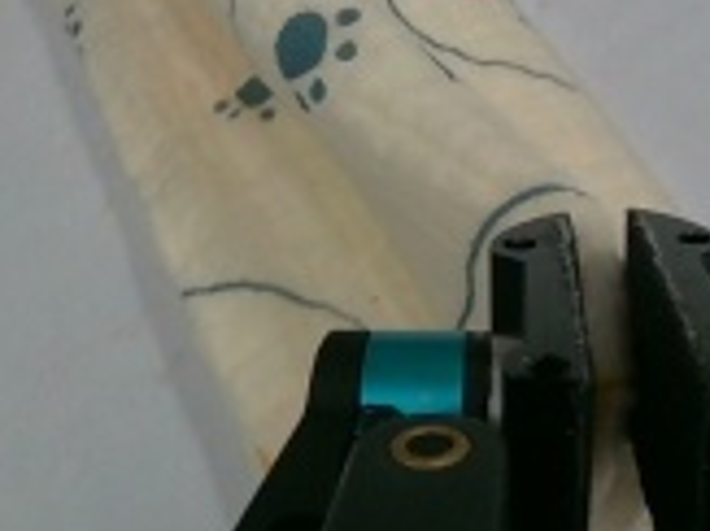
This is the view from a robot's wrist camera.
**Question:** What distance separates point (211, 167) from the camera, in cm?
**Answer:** 18.7

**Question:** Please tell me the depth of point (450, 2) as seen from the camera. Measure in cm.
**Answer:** 17.4

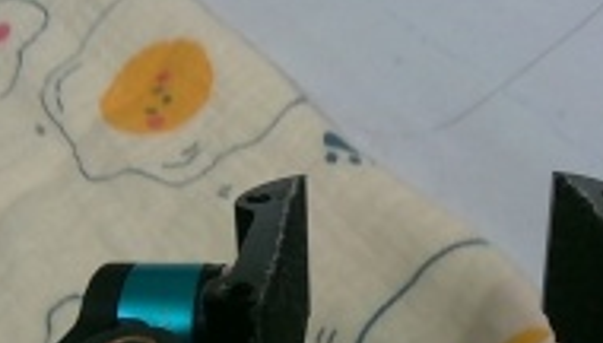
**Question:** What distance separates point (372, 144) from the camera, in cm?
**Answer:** 18.4

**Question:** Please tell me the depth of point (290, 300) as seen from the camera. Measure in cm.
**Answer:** 8.8

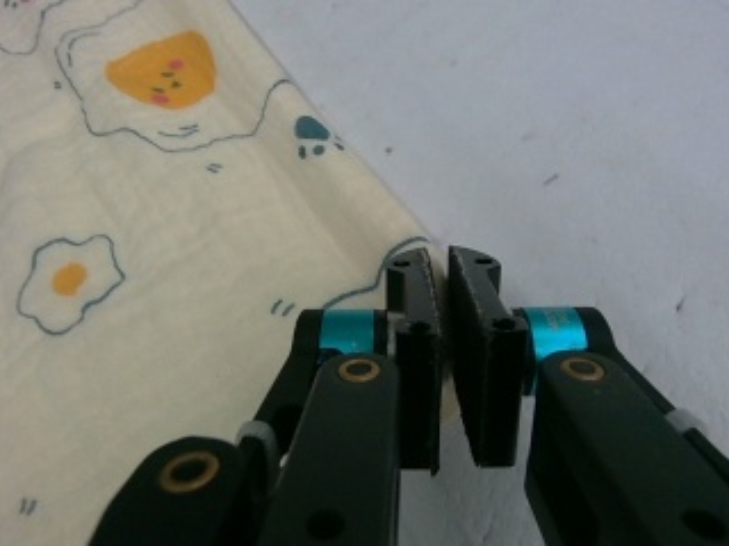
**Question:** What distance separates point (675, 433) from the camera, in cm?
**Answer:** 5.4

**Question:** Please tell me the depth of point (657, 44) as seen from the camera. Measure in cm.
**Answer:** 13.3

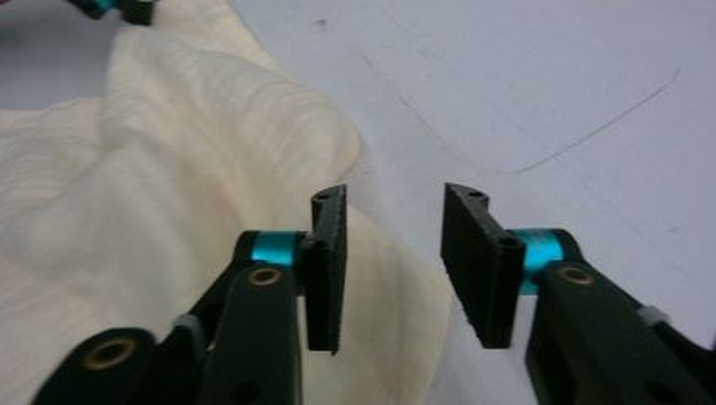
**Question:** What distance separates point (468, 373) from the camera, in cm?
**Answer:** 13.4

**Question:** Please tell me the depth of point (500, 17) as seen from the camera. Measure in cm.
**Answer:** 23.6

